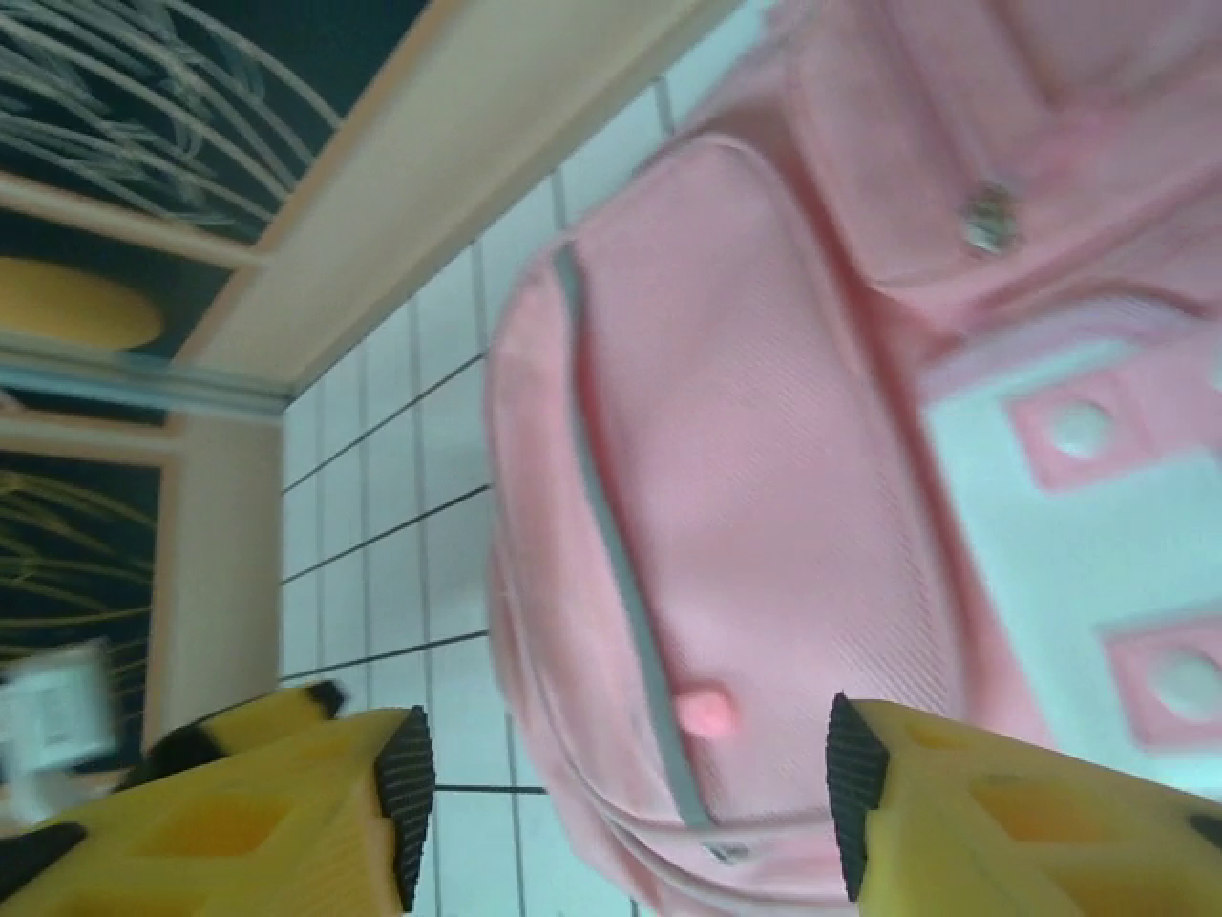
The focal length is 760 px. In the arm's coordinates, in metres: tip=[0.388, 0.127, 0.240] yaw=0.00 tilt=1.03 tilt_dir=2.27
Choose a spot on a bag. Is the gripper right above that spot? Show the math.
Bag: pixel (833, 400)
Spot straight below the gripper: (1033, 698)
Offset right in the image ≈ -0.041 m
Offset up in the image ≈ 0.085 m
Image right, in the arm's axes = (cos(yaw), sin(yaw)) = (cos(0.00), sin(0.00)) = (1.000, 0.000)
Image up, in the arm's axes = (-sin(yaw), cos(yaw)) = (0.000, 1.000)
Move = offset right × image right + offset up × image up = -0.041 × (1.000, 0.000) + 0.085 × (0.000, 1.000) = (-0.041, 0.085) m
Goal = tip + move = (0.388, 0.127) + (-0.041, 0.085) = (0.347, 0.212) m
Length of the move = √((-0.041)² + 0.085²) = 0.094 m
Lined up (within 0.02 m)? 0.094 ≥ 0.02, so no
